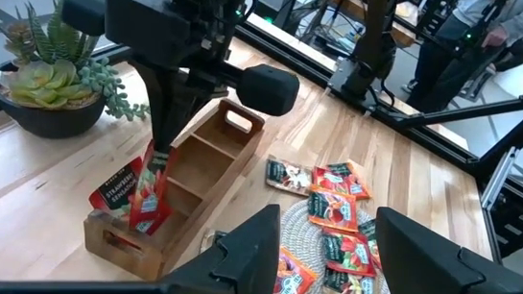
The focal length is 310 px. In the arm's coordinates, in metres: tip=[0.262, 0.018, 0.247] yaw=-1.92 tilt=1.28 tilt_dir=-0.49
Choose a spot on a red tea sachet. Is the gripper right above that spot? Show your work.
Red tea sachet: at (151, 192)
Where the gripper would land: below the picture
Gap right in the picture ≈ -0.095 m
Gap up in the picture ≈ 0.138 m
Picture right, in the arm's axes = (cos(yaw), sin(yaw)) = (cos(-1.92), sin(-1.92)) = (-0.342, -0.940)
Picture up, in the arm's axes = (-sin(yaw), cos(yaw)) = (0.940, -0.342)
Move = gap right × picture right + gap up × picture up = -0.095 × (-0.342, -0.940) + 0.138 × (0.940, -0.342) = (0.162, 0.042) m
Goal = tip + move = (0.262, 0.018) + (0.162, 0.042) = (0.424, 0.060) m
Length of the move = √(0.162² + 0.042²) = 0.167 m
Lined up (within 0.02 m)? 0.167 ≥ 0.02, so no
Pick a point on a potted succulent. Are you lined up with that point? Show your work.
Potted succulent: at (50, 88)
Where the gripper would land: below the picture
Gap right in the picture ≈ -0.225 m
Gap up in the picture ≈ 0.216 m
Picture right, in the arm's axes = (cos(yaw), sin(yaw)) = (cos(-1.92), sin(-1.92)) = (-0.342, -0.940)
Picture up, in the arm's axes = (-sin(yaw), cos(yaw)) = (0.940, -0.342)
Move = gap right × picture right + gap up × picture up = -0.225 × (-0.342, -0.940) + 0.216 × (0.940, -0.342) = (0.280, 0.138) m
Goal = tip + move = (0.262, 0.018) + (0.280, 0.138) = (0.542, 0.156) m
Length of the move = √(0.280² + 0.138²) = 0.312 m
Lined up (within 0.02 m)? 0.312 ≥ 0.02, so no
